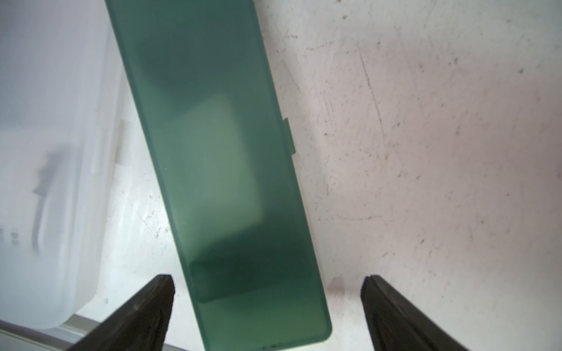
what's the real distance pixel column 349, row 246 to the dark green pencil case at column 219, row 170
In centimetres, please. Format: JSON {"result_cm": 8.9}
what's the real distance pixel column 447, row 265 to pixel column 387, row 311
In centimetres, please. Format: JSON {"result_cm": 7.1}
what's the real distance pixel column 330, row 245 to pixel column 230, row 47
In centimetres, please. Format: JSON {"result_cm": 11.8}
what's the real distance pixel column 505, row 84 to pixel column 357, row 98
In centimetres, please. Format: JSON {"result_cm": 8.2}
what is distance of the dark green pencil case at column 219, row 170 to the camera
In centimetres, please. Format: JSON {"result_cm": 10.3}
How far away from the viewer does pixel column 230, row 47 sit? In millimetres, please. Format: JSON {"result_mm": 99}
